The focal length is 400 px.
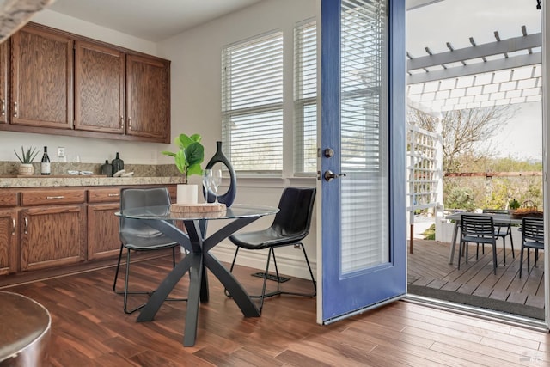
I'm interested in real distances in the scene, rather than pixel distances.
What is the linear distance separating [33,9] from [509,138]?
777 centimetres

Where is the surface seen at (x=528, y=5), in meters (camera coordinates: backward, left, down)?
(-4.51, -2.88, -2.02)

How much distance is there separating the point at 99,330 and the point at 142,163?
3008 millimetres

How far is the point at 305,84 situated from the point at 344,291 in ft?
6.44

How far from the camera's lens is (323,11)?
8.22 ft

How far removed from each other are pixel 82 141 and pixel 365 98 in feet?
10.8

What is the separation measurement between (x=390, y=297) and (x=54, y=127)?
139 inches

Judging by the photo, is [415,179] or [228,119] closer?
[228,119]

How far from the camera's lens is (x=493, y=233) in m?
4.21

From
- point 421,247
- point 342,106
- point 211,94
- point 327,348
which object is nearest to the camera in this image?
point 327,348

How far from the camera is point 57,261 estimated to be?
368 centimetres

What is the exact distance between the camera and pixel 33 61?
3.80 m

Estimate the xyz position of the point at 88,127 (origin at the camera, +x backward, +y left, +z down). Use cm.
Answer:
(-424, 200, -60)

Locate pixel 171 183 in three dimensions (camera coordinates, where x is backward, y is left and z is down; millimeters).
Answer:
(-4727, 1233, 0)

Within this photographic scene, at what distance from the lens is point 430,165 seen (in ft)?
23.4

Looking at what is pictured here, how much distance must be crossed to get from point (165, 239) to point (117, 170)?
78.1 inches

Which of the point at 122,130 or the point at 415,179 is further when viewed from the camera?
the point at 415,179

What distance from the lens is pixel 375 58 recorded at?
2871mm

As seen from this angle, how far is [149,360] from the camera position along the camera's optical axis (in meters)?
2.01

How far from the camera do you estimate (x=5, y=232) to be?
338 cm

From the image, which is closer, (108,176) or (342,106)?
(342,106)

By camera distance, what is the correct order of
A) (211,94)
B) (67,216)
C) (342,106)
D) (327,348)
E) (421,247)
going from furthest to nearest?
(421,247) > (211,94) > (67,216) > (342,106) > (327,348)

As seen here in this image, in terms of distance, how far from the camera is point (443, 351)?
6.92ft
